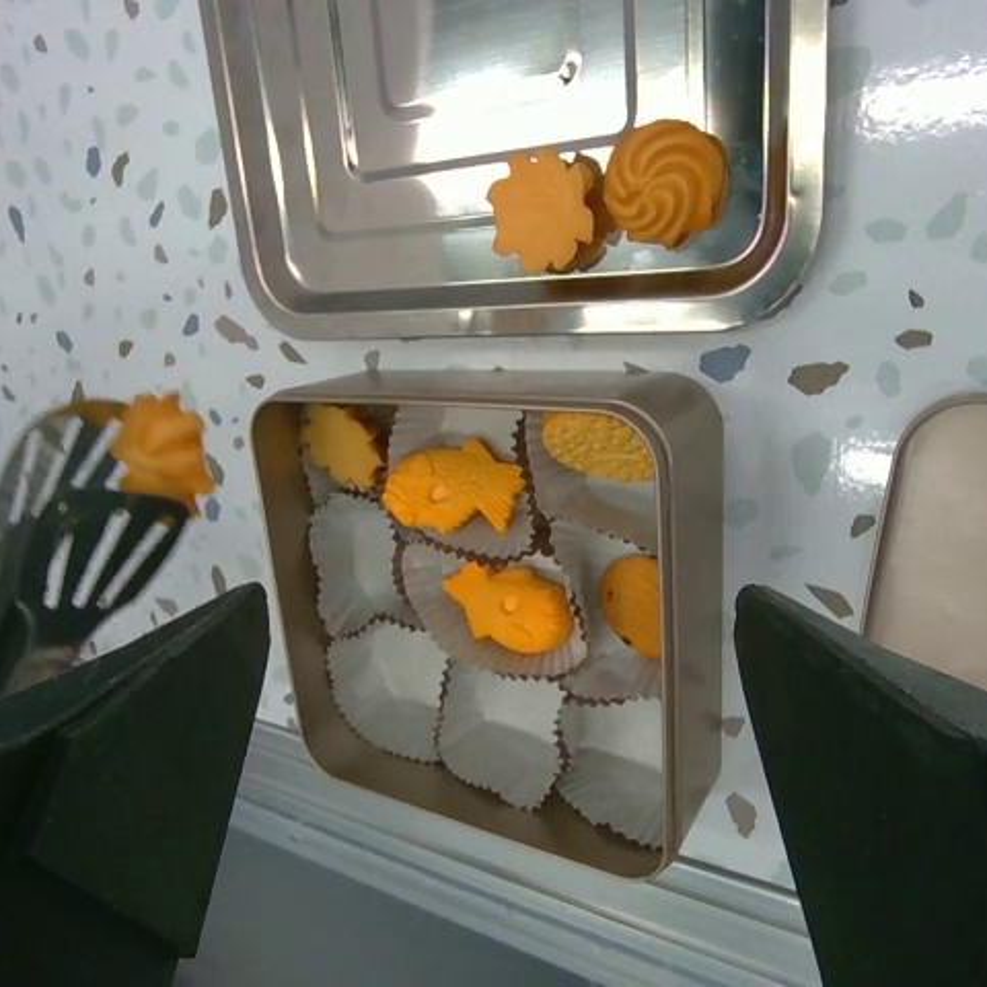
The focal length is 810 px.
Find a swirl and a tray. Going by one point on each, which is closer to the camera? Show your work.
Swirl: at (667, 175), depth: about 26.6 cm
Tray: at (371, 124), depth: about 33.3 cm
Comparison: 26.6 < 33.3
Answer: swirl
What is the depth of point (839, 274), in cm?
25.9
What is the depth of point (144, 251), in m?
0.427
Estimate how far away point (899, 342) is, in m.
0.257
